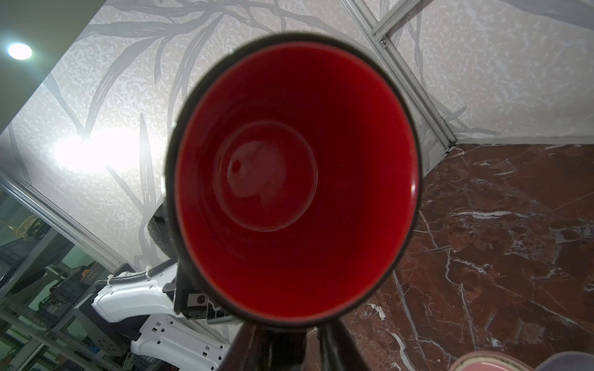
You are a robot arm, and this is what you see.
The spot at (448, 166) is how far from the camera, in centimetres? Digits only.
58.8

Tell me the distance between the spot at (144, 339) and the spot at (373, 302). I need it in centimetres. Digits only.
45.5

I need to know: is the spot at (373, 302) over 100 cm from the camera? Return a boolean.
False

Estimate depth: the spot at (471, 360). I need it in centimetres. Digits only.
20.1

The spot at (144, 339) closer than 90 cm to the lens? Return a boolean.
True

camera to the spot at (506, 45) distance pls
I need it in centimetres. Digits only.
39.8

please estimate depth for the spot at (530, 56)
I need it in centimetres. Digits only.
38.2

